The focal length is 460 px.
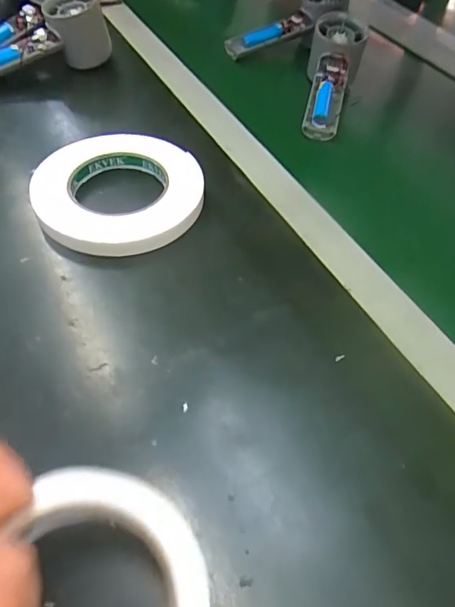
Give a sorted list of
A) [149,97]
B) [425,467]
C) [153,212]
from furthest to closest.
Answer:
[149,97]
[153,212]
[425,467]

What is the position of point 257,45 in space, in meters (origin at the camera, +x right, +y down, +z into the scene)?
(0.034, -0.299, 0.540)

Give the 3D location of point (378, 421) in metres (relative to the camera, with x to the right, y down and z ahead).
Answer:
(0.091, 0.071, 0.274)

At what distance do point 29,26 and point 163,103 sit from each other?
0.582 feet

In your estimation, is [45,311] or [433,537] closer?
[433,537]

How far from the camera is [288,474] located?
258 millimetres

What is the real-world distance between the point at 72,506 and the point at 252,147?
0.325m

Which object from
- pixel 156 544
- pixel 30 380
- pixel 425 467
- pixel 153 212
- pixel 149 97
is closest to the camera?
pixel 156 544

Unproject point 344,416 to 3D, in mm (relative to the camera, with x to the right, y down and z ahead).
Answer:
(71, 69, 276)

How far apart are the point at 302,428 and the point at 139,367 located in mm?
109

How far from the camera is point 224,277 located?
339mm

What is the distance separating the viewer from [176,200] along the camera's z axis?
1.184 feet

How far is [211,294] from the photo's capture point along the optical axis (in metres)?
0.329

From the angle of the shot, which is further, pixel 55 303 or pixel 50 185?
pixel 50 185

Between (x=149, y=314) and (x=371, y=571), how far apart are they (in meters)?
0.203

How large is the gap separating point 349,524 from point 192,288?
0.602 ft

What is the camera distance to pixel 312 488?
0.254m

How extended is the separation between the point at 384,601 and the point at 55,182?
1.162 ft

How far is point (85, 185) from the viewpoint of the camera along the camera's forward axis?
0.400 metres

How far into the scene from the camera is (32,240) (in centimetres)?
34.6

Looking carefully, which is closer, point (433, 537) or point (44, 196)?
point (433, 537)

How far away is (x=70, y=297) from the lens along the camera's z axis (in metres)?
0.325

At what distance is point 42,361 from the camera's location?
0.958ft
